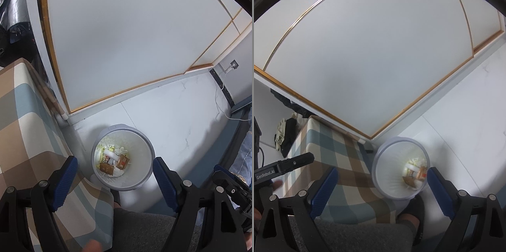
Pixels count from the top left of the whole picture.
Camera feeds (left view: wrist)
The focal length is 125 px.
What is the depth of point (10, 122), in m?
0.144
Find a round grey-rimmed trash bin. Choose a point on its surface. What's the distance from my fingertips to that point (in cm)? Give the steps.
Where the fingertips would meet: at (114, 159), depth ≈ 13.1 cm
Round grey-rimmed trash bin: at (150, 151), depth ≈ 38.9 cm
Forward = object depth - fingertip depth = 38.9 - 13.1 = 25.8 cm
Right of the fingertips ≈ 11.7 cm
Down from the fingertips ≈ 4.3 cm
Total distance = √(forward² + right² + down²) = √(25.8² + 11.7² + 4.3²) = 28.7 cm
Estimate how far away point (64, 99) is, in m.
0.361
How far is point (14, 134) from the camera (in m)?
0.141
